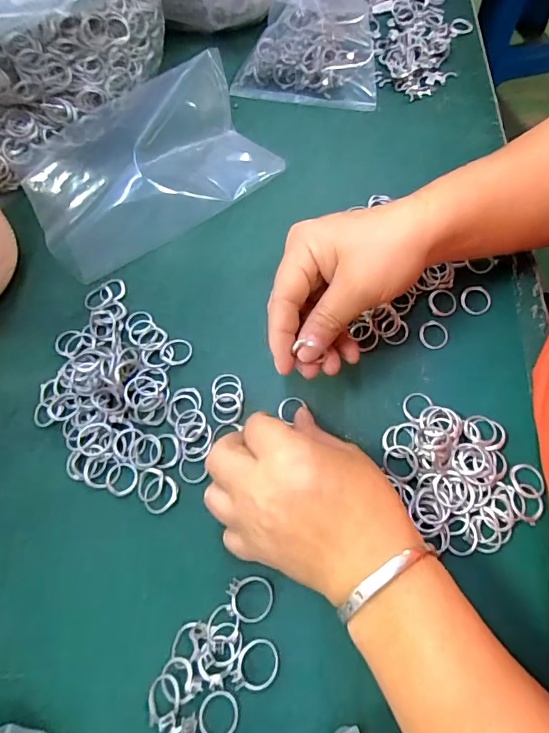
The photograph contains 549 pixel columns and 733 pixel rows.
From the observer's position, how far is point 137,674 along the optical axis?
0.307m

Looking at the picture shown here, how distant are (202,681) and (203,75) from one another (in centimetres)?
43.3

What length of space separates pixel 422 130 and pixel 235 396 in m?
0.298

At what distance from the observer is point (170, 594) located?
31.5 cm

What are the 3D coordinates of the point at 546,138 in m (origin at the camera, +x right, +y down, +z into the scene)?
(0.176, -0.148, 0.253)

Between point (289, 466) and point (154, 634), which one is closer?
point (289, 466)

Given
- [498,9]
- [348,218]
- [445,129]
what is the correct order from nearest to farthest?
[348,218] → [445,129] → [498,9]

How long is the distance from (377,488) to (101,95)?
1.212 ft

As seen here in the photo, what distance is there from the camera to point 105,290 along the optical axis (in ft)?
1.251

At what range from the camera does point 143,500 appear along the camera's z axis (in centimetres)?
32.8

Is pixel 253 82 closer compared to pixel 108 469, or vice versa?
pixel 108 469

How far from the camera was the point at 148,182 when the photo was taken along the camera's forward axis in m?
0.353

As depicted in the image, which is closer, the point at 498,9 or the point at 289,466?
the point at 289,466

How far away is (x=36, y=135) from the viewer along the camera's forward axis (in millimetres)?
387

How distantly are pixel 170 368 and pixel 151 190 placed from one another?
0.462 ft

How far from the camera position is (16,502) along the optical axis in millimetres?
347

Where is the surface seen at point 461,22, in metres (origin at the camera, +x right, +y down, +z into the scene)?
(0.195, -0.360, 0.399)

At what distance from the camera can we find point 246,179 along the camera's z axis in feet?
1.243

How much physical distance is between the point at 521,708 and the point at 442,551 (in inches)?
3.46

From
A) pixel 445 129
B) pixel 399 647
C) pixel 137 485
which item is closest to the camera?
pixel 399 647

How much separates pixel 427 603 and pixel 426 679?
0.027m

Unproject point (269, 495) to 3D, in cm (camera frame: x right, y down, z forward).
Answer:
(0.0, 6.1, 24.9)

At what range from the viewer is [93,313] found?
37.1cm
